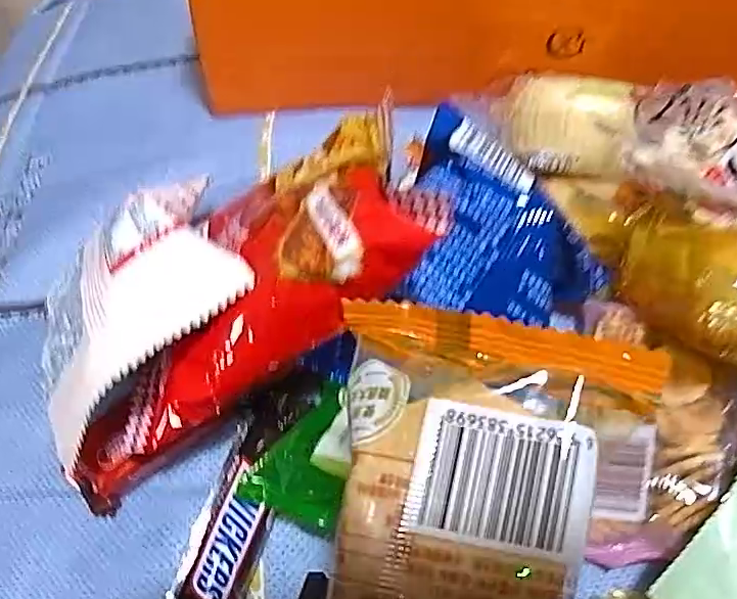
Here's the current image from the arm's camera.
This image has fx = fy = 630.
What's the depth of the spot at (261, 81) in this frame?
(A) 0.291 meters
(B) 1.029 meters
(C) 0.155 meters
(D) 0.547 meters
A
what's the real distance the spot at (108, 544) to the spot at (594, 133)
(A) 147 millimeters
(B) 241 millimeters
B
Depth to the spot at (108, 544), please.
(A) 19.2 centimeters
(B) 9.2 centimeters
A
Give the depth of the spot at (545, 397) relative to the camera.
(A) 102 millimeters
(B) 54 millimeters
A
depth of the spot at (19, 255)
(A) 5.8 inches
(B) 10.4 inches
B
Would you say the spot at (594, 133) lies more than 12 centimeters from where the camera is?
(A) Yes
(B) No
A
